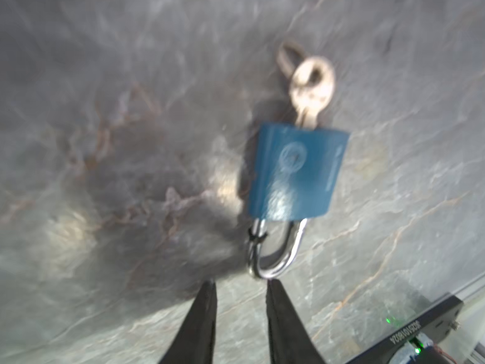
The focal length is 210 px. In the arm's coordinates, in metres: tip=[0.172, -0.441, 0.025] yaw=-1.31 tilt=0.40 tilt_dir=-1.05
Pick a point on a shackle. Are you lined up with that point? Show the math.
Shackle: at (295, 249)
Spot straight below the gripper: (228, 278)
Offset right in the image ≈ 0.037 m
Offset up in the image ≈ 0.008 m
Image right, in the arm's axes = (cos(yaw), sin(yaw)) = (cos(-1.31), sin(-1.31)) = (0.258, -0.966)
Image up, in the arm's axes = (-sin(yaw), cos(yaw)) = (0.966, 0.258)
Move = offset right · image right + offset up · image up = 0.037 · (0.258, -0.966) + 0.008 · (0.966, 0.258) = (0.017, -0.034) m
New position = tip + move = (0.172, -0.441) + (0.017, -0.034) = (0.189, -0.475) m
Length of the move = √(0.017² + (-0.034)²) = 0.038 m
Lined up (within 0.02 m)? 0.038 ≥ 0.02, so no
